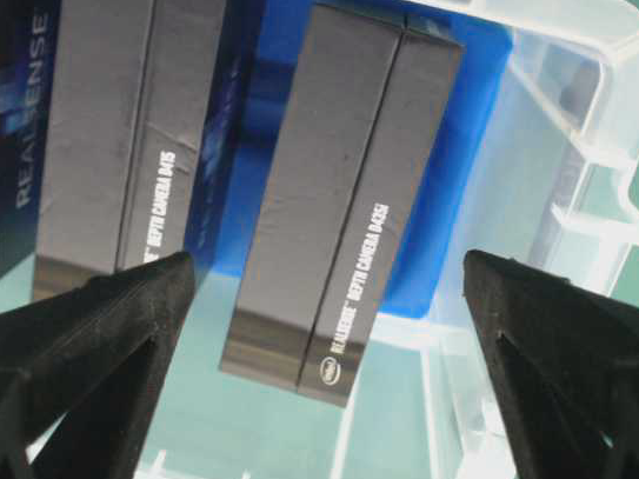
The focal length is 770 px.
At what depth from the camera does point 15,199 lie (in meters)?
0.330

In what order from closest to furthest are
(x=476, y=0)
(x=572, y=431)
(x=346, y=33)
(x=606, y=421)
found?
(x=606, y=421), (x=572, y=431), (x=476, y=0), (x=346, y=33)

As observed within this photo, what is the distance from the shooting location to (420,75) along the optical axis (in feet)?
0.809

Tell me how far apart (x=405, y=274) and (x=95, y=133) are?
0.531 ft

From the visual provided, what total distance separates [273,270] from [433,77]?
89 millimetres

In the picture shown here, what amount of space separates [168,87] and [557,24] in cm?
13.1

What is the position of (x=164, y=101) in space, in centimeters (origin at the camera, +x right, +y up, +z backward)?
(-5.3, 4.7, -26.4)

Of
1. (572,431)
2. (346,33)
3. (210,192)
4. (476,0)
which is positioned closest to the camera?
(572,431)

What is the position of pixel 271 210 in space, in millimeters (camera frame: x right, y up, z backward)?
(-17, 10, -270)

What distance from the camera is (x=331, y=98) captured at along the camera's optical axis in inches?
9.95

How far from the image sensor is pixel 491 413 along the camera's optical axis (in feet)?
0.825

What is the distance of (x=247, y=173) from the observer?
37.1cm

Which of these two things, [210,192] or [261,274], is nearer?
[261,274]

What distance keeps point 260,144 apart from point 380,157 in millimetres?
120

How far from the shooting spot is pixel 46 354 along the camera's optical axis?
0.329 ft

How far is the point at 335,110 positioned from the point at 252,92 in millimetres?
114

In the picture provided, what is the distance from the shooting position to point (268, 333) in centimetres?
28.8

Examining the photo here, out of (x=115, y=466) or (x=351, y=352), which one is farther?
(x=351, y=352)

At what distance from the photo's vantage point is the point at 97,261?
0.288 metres

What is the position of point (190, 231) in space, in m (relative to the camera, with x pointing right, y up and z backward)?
(-0.050, 0.003, -0.293)

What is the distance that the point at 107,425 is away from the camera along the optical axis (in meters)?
0.125

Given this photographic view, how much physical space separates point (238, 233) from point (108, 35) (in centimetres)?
14.1

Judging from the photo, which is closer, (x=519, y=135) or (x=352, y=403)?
(x=519, y=135)
